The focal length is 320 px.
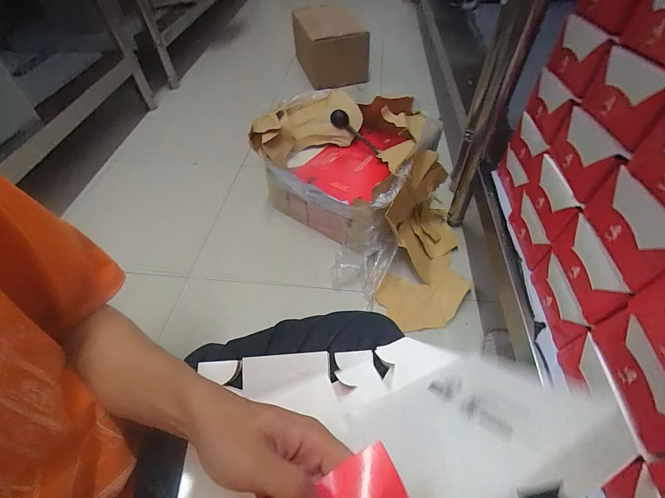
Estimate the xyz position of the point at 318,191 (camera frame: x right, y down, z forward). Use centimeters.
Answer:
(-2.9, -11.6, 64.0)

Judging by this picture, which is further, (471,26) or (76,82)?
(471,26)

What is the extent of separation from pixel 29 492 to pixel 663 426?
1.548ft

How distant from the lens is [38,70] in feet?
3.567

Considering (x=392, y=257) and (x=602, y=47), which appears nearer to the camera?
(x=602, y=47)

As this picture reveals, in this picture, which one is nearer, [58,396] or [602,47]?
[58,396]

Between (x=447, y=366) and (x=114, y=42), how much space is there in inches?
52.30

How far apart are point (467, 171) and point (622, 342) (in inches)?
16.90

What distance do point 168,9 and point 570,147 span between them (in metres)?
1.594

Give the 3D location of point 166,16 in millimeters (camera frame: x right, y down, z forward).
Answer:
(-698, -978, 1327)

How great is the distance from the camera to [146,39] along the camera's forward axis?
1.085 m

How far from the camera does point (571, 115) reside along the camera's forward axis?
377 millimetres

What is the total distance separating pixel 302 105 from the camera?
747mm

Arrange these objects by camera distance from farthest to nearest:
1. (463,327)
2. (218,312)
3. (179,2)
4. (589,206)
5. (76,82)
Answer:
(179,2) > (76,82) > (218,312) > (463,327) > (589,206)

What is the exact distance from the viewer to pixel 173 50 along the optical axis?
1.398m

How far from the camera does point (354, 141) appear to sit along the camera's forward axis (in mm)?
732

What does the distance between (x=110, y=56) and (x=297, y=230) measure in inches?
35.97

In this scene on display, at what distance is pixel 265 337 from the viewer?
454mm

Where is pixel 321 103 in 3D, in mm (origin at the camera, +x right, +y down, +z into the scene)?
(-27, -348, 753)

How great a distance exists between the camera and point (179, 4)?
1278 mm

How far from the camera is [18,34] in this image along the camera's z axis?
1042 millimetres

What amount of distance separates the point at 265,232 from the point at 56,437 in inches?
24.77

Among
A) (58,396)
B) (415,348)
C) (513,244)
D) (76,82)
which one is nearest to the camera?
(58,396)
